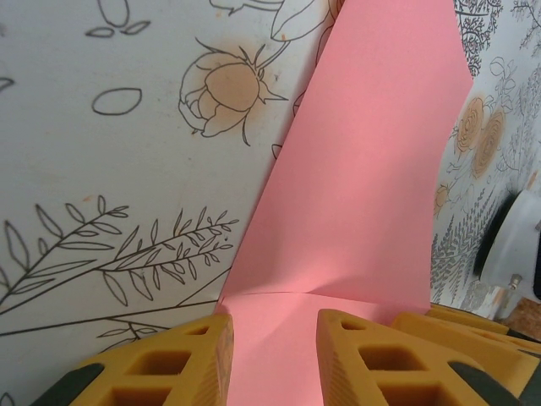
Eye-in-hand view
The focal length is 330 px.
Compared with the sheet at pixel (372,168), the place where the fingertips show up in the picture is lower.
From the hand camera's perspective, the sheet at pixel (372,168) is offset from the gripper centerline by 1.3 inches up.
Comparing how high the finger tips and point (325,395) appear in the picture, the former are higher.
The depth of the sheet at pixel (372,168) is 4.5 inches.
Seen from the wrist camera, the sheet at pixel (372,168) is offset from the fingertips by 1.3 inches to the right.
